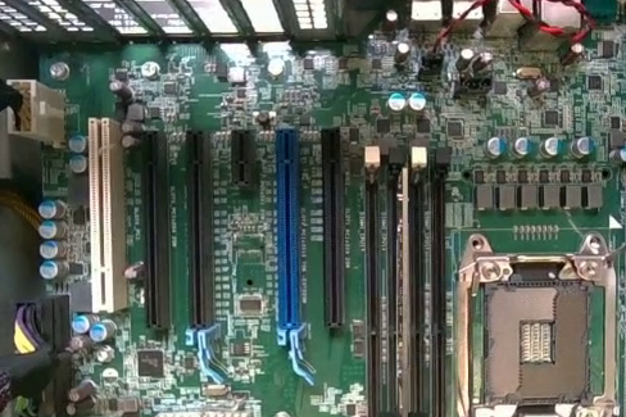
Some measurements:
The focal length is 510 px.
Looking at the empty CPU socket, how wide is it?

4.8 cm

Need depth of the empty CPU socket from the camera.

24.0 cm

